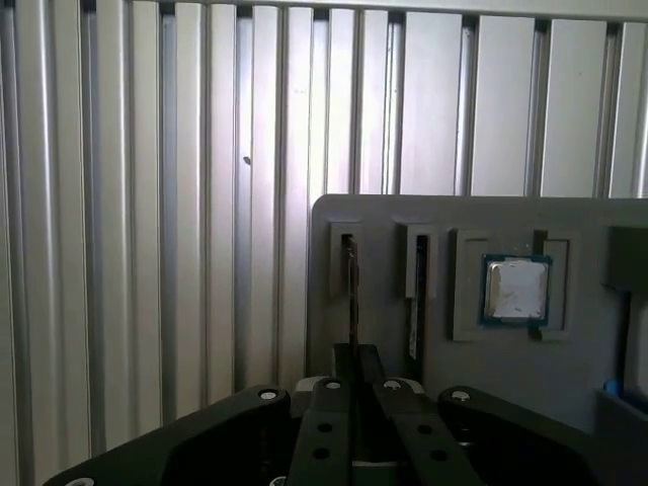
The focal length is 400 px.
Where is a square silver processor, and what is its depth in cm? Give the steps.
Position in the image: (516, 280)
Edges: (514, 319), (518, 258)
Apparent size = √((518 − 514)² + (319 − 258)²) = 61 px
Actual size ≈ 3.1 cm
Depth = focal length × actual size ÷ apparent size = 400 × 3.1 ÷ 61 = 20.3 cm
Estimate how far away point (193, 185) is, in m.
0.212
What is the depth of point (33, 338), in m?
0.216
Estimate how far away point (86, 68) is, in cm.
20.6
